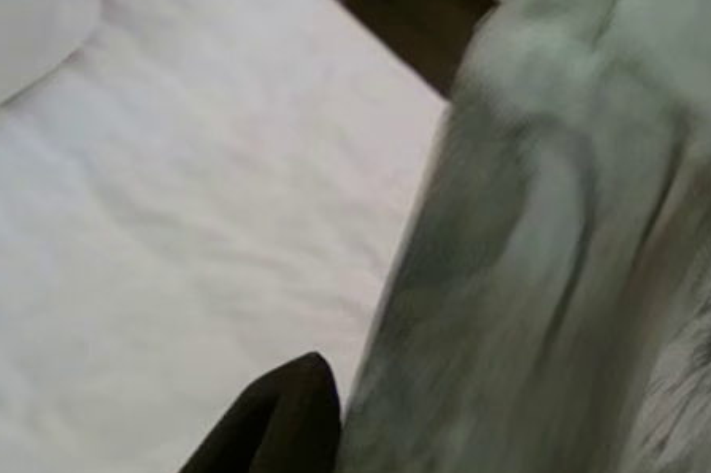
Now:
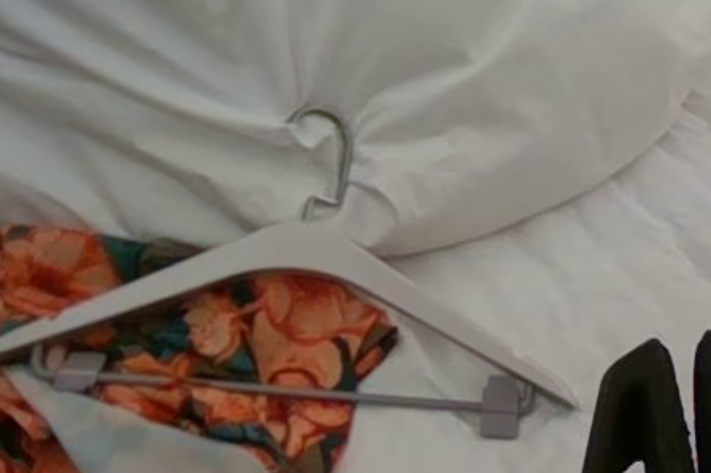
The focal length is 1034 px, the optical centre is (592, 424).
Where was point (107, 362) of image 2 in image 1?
out of view
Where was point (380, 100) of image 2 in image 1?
out of view
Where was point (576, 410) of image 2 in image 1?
out of view
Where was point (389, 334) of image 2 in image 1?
out of view
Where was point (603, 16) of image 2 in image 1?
out of view
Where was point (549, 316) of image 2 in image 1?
out of view
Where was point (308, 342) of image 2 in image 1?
out of view
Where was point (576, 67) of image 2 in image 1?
out of view
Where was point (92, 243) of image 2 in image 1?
out of view
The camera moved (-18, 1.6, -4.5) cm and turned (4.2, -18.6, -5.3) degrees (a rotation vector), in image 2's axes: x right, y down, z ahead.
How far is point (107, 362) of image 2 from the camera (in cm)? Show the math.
Match in image 1: out of view, so can't triangulate
Depth by eye ≈ 78.6 cm
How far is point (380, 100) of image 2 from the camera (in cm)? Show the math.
Match in image 1: out of view, so can't triangulate
Depth by eye ≈ 82.6 cm
